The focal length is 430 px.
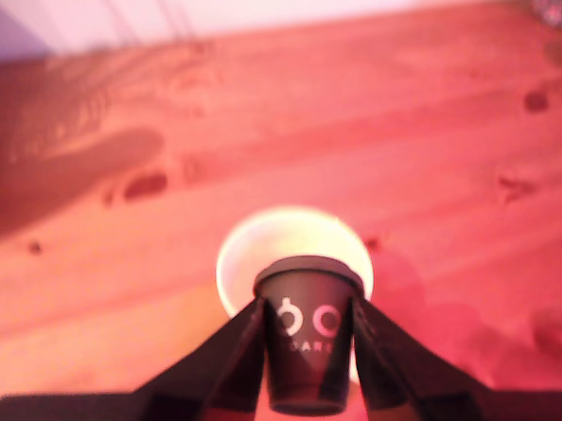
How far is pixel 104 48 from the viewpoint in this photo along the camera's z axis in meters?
0.481

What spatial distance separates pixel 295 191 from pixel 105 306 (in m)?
0.169

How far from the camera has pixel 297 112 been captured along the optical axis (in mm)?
431

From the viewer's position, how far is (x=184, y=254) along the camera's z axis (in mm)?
320

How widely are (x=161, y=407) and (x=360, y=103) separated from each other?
417mm

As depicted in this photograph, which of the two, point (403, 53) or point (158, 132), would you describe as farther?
point (403, 53)

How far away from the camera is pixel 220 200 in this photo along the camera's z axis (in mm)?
355

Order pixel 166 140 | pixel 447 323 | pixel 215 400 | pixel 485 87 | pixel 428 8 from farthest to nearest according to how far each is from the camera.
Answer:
pixel 428 8
pixel 485 87
pixel 166 140
pixel 447 323
pixel 215 400

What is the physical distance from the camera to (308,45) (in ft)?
1.665

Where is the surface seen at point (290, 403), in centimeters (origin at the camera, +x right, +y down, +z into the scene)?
(0.2, 4.8, 10.7)

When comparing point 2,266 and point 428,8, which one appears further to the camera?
point 428,8

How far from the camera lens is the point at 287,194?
36.1cm

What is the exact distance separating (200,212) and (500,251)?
23.8 centimetres

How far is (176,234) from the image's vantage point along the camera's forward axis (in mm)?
331

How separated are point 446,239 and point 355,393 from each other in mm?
143

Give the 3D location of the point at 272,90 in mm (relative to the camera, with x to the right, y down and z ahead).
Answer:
(-8, -126, 451)

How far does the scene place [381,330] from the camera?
4.12 inches

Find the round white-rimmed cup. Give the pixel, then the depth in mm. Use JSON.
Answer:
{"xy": [291, 232], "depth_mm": 257}
